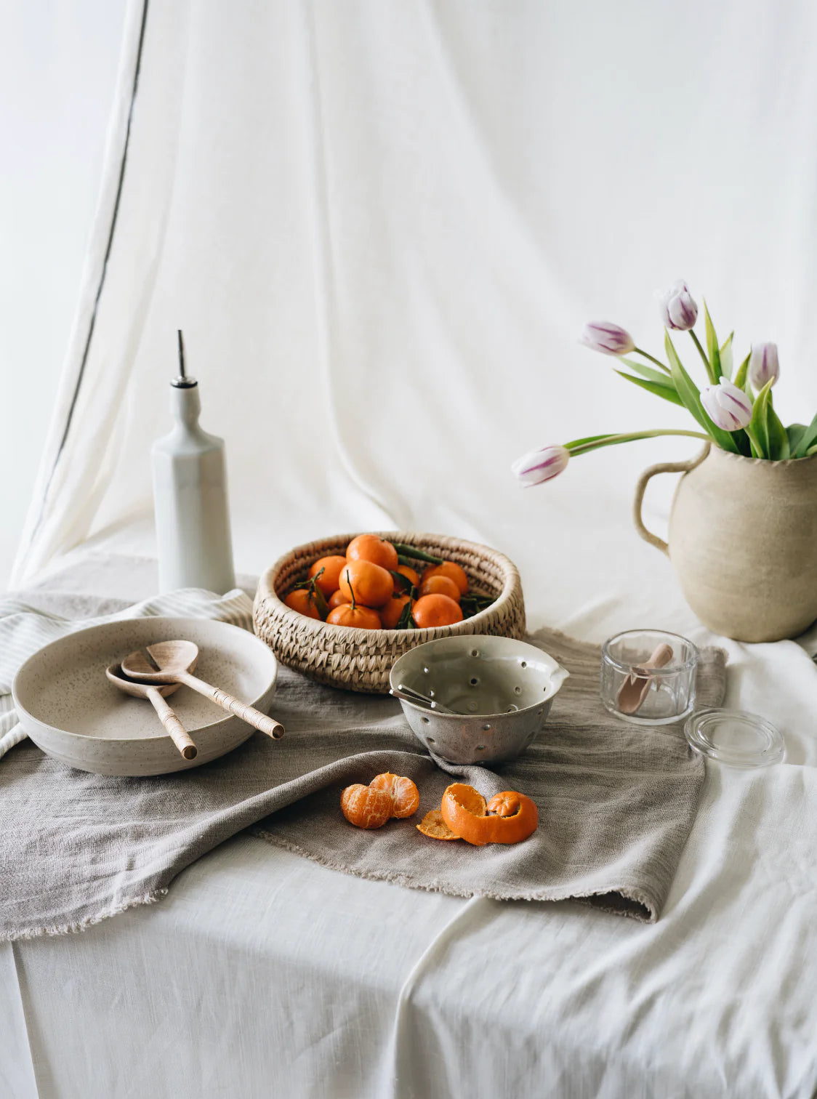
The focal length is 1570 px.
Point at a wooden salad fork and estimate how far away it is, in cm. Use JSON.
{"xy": [182, 673], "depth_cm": 144.2}
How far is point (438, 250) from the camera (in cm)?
223.4
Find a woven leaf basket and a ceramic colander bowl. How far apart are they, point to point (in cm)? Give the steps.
Woven leaf basket: pixel (379, 645), depth ≈ 147.3 cm
Ceramic colander bowl: pixel (477, 695), depth ≈ 143.8 cm
Gap in the image plane ≈ 10.1 cm
Depth gap = 147.3 − 143.8 = 3.5 cm
Distance = √(gap in the image plane² + depth gap²) = √(10.1² + 3.5²) = 10.7 cm
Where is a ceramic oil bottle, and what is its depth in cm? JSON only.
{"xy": [191, 497], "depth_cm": 167.3}
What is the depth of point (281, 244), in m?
2.26
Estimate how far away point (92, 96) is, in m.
2.01
